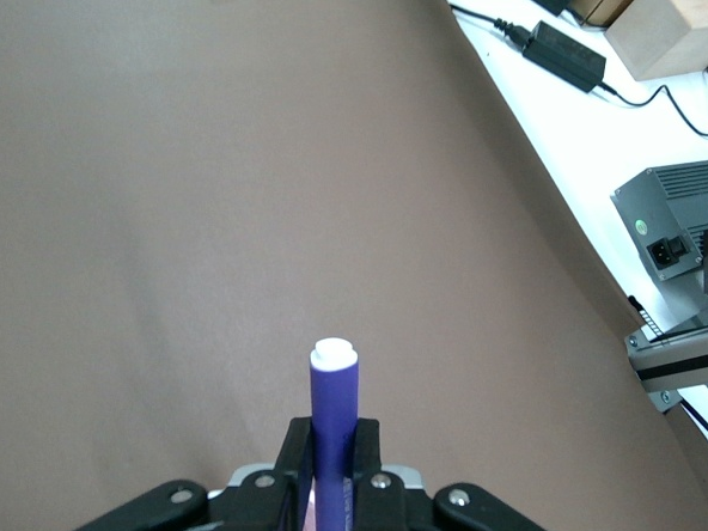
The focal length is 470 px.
Q1. The grey box at (x=687, y=213): more than 7 inches from the lens or not?
a: No b: Yes
A1. b

Q2. Who is nearer to the camera, the purple pen at (x=331, y=401) or the power adapter at (x=563, y=50)?
a: the purple pen b: the power adapter
A2. a

Q3. I'd like to know which is nearer the camera: the point at (x=246, y=397) or the point at (x=500, y=56).
a: the point at (x=246, y=397) b: the point at (x=500, y=56)
A3. a

Q4. What's the extra depth of the point at (x=90, y=83) beyond the point at (x=95, y=512)?
a: 7.5 inches b: 4.4 inches
A4. b

Q5. The point at (x=4, y=426) vs the point at (x=598, y=494), which is nearer the lens?
a: the point at (x=4, y=426) b: the point at (x=598, y=494)
A5. a

Q6. For the log: distance between the grey box at (x=687, y=213) and the point at (x=246, y=397)?
a: 3.2 inches b: 18.2 inches c: 10.2 inches d: 5.8 inches
A6. b

Q7. Say the depth of the point at (x=181, y=285).
a: 8.7 inches b: 21.0 inches c: 32.5 inches d: 13.5 inches
A7. d

